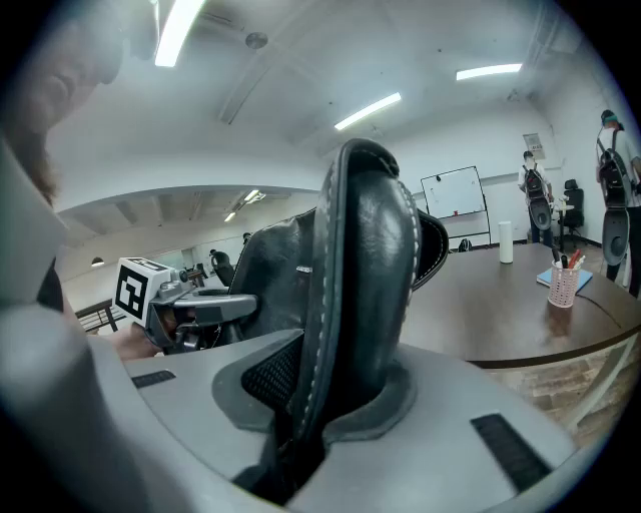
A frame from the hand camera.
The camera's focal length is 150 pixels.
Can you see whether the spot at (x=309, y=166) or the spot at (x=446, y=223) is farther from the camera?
The spot at (x=309, y=166)
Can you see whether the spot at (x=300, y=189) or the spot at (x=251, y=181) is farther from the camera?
The spot at (x=300, y=189)
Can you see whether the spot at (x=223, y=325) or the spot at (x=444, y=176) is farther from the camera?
The spot at (x=444, y=176)
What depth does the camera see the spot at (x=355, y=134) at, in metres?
2.96 m
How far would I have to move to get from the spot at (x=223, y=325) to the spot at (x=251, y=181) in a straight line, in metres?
2.78 m
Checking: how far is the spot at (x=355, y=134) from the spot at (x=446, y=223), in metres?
2.84 m
